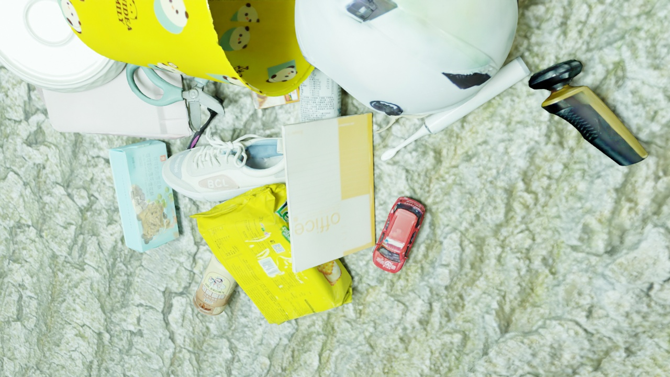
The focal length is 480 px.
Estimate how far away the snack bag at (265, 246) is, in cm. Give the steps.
Edge pixels: (235, 196), (321, 312)
Actual size across the view ≈ 21.8 cm
Apparent size = √((321 - 235)² + (312 - 196)²) = 144 px
Distance = focal length × actual size / apparent size = 480 × 21.8 / 144 = 72.7 cm
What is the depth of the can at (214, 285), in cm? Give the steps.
Edge pixels: (224, 267), (203, 313)
Actual size across the view ≈ 8.7 cm
Apparent size = √((224 - 203)² + (313 - 267)²) = 51 px
Distance = focal length × actual size / apparent size = 480 × 8.7 / 51 = 81.9 cm
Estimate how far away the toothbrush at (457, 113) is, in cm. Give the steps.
Edge pixels: (381, 160), (526, 64)
Actual size across the view ≈ 23.0 cm
Apparent size = √((526 - 381)² + (160 - 64)²) = 174 px
Distance = focal length × actual size / apparent size = 480 × 23.0 / 174 = 63.4 cm
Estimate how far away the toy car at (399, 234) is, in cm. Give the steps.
Edge pixels: (413, 199), (384, 270)
Actual size across the view ≈ 11.3 cm
Apparent size = √((413 - 384)² + (270 - 199)²) = 77 px
Distance = focal length × actual size / apparent size = 480 × 11.3 / 77 = 70.4 cm
